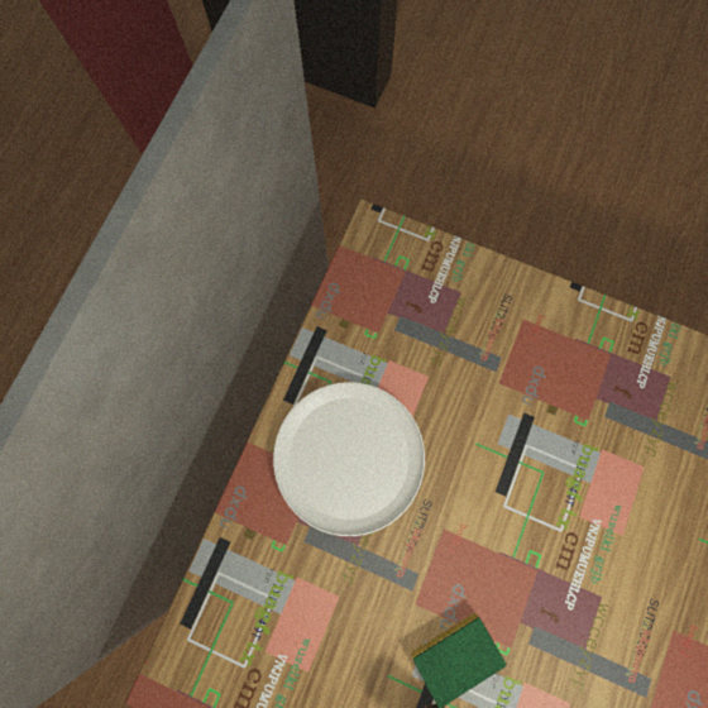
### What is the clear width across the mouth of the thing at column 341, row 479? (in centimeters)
23

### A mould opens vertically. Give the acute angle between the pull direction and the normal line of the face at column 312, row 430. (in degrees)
0

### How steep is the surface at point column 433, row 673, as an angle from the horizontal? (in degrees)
0

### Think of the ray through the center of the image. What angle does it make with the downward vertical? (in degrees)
12

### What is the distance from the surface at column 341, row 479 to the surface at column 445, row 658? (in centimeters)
29

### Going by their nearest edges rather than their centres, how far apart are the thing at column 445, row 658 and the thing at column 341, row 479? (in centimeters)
17

